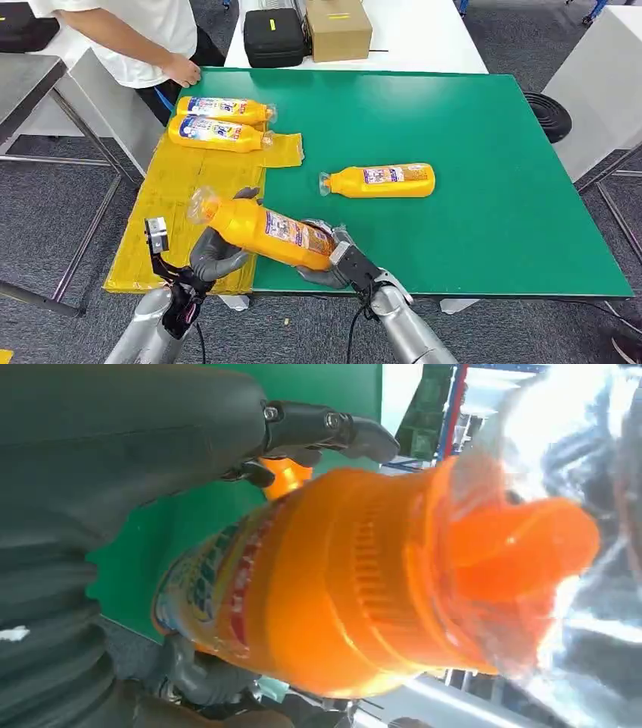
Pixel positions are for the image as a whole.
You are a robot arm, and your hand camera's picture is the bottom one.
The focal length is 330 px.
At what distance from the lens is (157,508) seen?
1.054 feet

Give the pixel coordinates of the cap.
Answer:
(364,592)

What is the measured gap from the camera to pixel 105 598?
0.29m
